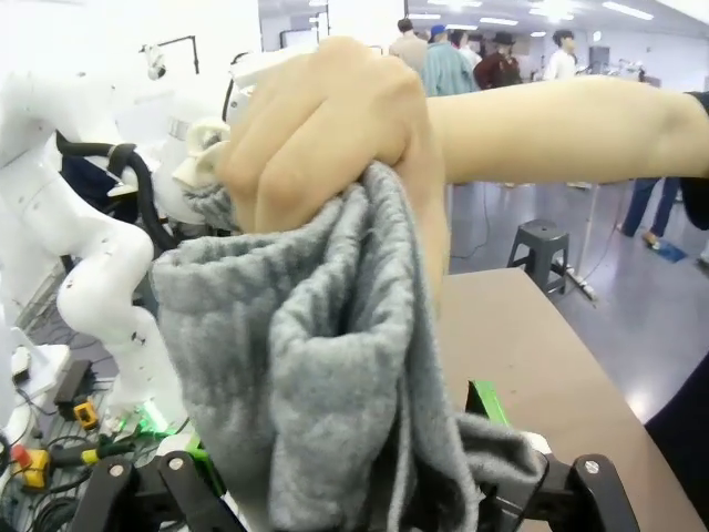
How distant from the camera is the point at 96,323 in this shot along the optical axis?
1.776 ft

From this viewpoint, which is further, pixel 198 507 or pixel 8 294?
pixel 8 294

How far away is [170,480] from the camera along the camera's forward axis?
8.1 cm

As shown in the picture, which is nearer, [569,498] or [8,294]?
[569,498]

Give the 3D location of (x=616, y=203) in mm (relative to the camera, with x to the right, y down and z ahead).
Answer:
(2712, -743, 3517)

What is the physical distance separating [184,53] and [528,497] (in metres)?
2.60

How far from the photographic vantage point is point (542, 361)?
0.65 meters

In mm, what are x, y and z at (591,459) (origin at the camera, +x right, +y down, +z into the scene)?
(59, 46, 80)

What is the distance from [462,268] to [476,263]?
0.14m

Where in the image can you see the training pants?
(320,366)

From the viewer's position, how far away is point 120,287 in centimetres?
58.6

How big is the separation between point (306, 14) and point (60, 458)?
5.58 meters

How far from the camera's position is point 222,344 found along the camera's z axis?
8.4 cm

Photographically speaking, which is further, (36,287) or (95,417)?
(36,287)

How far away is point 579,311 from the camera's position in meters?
2.13

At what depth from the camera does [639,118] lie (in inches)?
9.02

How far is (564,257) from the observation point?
2.28m

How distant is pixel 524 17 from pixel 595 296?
15.185 feet
